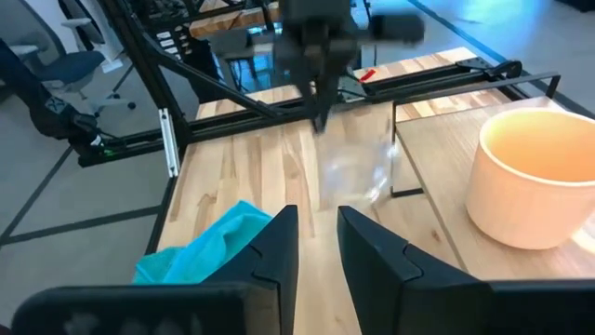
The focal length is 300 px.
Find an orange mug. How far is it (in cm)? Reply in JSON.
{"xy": [532, 182], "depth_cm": 20.1}
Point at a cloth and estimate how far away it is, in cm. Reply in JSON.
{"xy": [178, 265], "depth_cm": 44.3}
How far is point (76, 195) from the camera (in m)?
2.104
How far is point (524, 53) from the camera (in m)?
2.358
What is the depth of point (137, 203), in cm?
191.3
